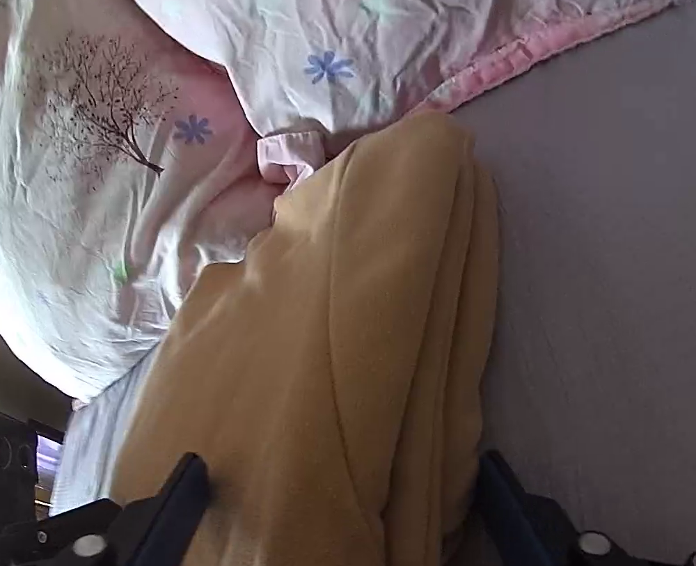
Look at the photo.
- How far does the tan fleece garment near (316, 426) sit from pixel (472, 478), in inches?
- 1.8 inches
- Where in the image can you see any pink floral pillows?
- (344, 1)
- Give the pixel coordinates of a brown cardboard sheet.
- not found
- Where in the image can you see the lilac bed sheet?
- (692, 315)
